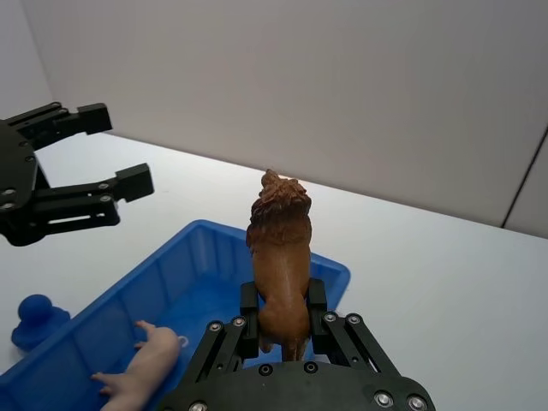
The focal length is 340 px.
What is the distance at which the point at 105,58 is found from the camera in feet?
2.163

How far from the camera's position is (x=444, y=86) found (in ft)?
1.424

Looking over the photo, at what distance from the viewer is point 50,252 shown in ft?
1.433

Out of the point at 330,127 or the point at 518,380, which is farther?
the point at 330,127

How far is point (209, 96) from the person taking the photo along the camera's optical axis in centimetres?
60.0

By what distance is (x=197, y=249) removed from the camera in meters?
0.373

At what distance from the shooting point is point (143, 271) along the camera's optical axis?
0.999 ft

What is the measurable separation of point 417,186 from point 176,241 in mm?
370

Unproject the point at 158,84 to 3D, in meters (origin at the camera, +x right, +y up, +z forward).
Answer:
(-0.215, 0.229, 0.633)

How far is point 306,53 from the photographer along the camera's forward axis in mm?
493

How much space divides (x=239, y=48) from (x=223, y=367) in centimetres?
51.5

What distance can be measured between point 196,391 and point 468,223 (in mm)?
493

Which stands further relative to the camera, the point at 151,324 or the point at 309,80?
the point at 309,80

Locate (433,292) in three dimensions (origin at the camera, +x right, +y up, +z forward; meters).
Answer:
(0.185, -0.099, 0.385)

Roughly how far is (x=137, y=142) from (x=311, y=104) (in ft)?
1.297

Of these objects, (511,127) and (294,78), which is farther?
(294,78)

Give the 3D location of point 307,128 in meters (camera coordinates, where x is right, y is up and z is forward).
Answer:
(0.057, 0.126, 0.550)

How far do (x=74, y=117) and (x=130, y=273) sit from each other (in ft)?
0.464

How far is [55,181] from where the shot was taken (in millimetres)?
587

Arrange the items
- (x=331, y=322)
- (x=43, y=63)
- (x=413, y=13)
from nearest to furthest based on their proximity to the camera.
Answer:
(x=331, y=322)
(x=413, y=13)
(x=43, y=63)

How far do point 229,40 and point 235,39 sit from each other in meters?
0.011

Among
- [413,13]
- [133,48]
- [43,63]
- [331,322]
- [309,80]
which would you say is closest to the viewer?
[331,322]

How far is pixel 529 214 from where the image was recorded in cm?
46.3
